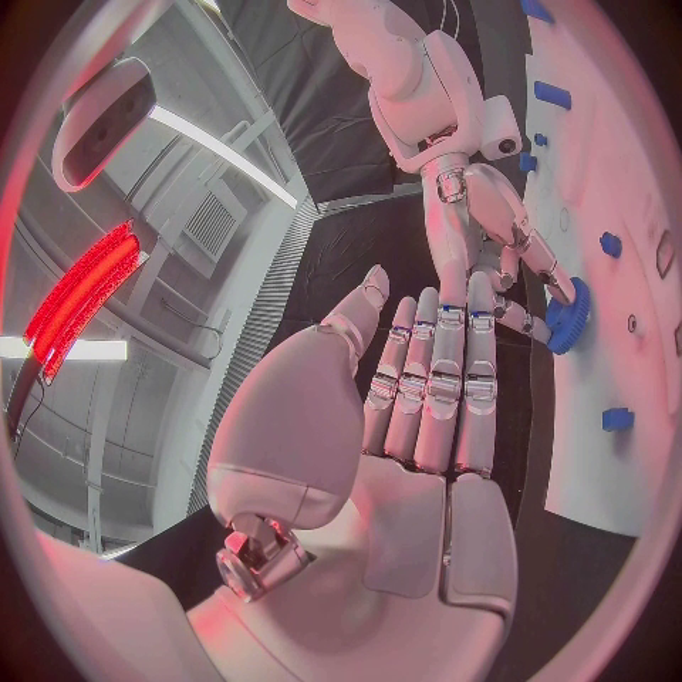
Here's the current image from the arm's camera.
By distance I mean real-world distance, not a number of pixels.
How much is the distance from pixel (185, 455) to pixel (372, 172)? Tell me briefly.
Around 2455 millimeters, point to point.
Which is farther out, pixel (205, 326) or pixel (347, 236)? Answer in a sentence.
Pixel (205, 326), it's more distant.
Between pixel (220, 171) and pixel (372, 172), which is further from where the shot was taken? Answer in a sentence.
It would be pixel (220, 171).
